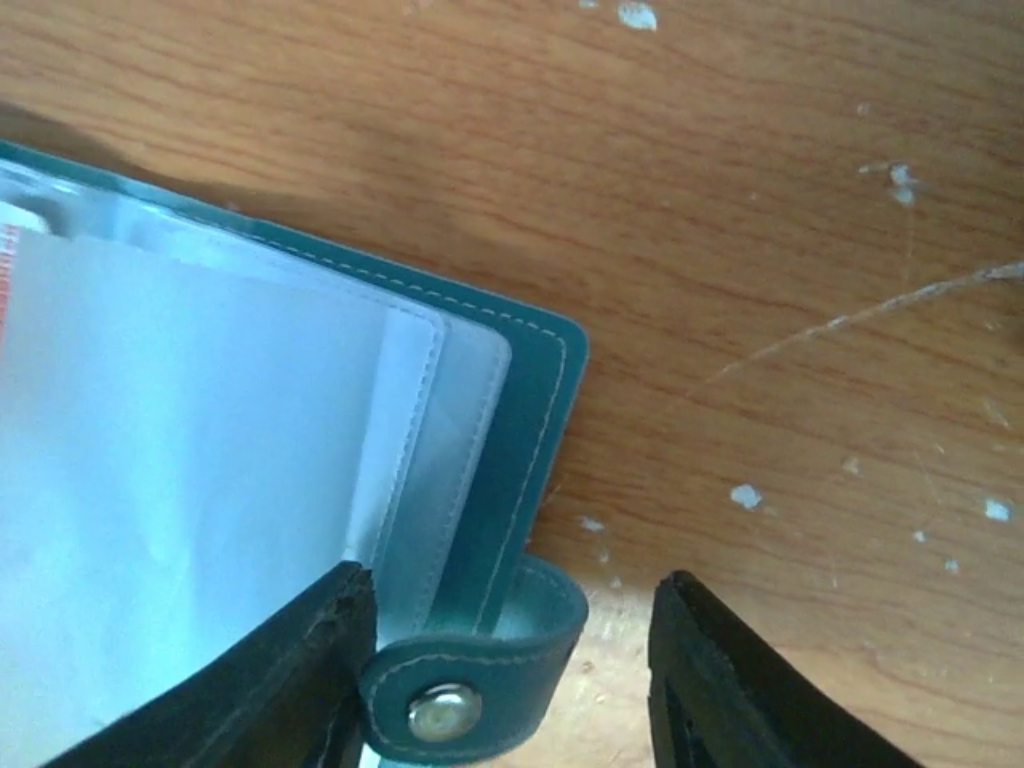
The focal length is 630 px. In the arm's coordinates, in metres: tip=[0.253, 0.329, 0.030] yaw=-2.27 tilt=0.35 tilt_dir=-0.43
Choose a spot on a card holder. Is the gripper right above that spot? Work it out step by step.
Card holder: at (488, 596)
Going straight down, the gripper lands at: (521, 594)
Offset right in the image ≈ -0.006 m
Offset up in the image ≈ -0.004 m
Image right, in the arm's axes = (cos(yaw), sin(yaw)) = (cos(-2.27), sin(-2.27)) = (-0.644, -0.765)
Image up, in the arm's axes = (-sin(yaw), cos(yaw)) = (0.765, -0.644)
Move = offset right × image right + offset up × image up = -0.006 × (-0.644, -0.765) + (-0.004) × (0.765, -0.644) = (0.001, 0.007) m
New position = tip + move = (0.253, 0.329) + (0.001, 0.007) = (0.254, 0.336) m
Length of the move = √(0.001² + 0.007²) = 0.007 m
Lined up (within 0.02 m)? 0.007 < 0.02, so yes
